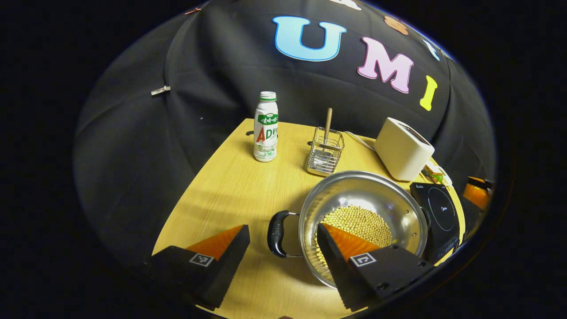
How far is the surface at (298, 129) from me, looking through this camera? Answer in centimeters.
57.6 cm
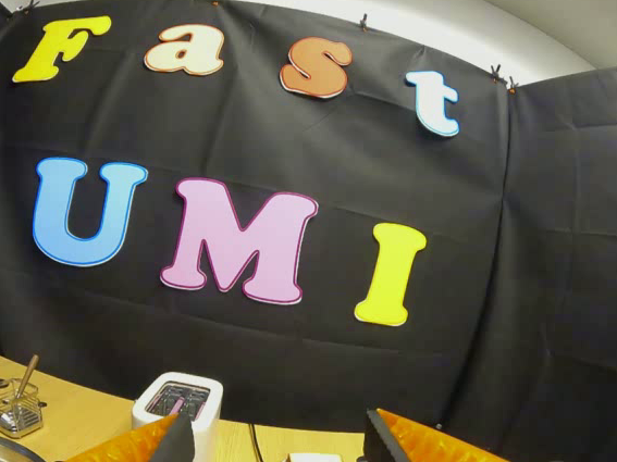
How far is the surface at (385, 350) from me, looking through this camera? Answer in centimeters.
93.9 cm
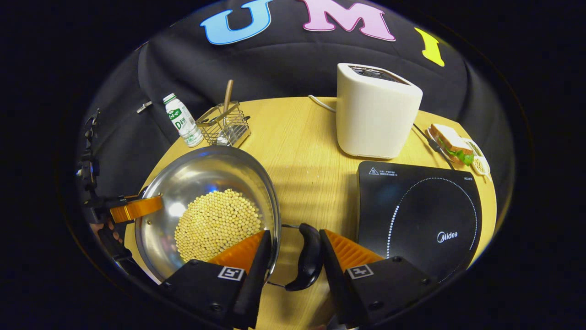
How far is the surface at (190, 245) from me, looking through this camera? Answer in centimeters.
16.3 cm
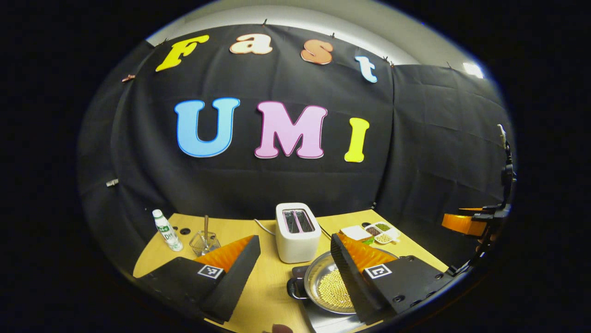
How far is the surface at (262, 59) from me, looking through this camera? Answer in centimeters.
56.6 cm
